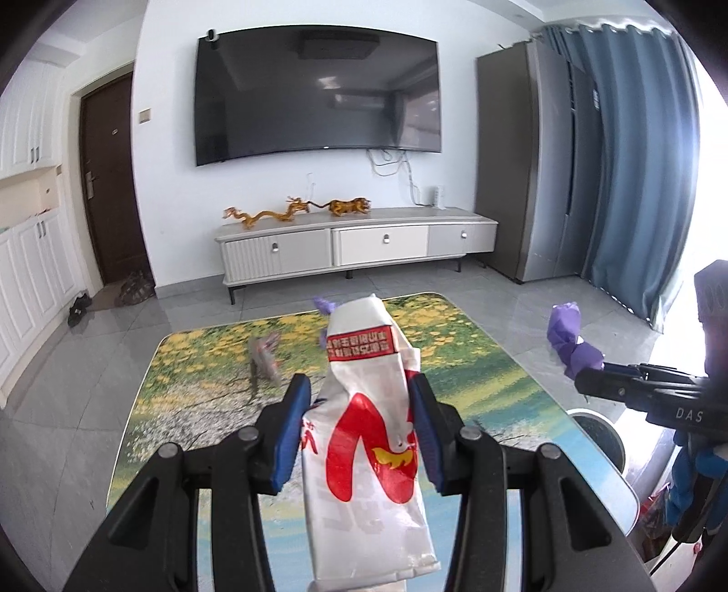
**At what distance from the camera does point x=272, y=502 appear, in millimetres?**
217 mm.

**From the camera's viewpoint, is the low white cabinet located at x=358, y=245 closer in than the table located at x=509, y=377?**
No.

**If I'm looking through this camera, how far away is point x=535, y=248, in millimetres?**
1577 mm.

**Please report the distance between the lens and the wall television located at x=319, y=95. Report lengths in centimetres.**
127.2 cm.

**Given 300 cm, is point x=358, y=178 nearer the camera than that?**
Yes.

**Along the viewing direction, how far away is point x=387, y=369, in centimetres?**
11.4 cm.

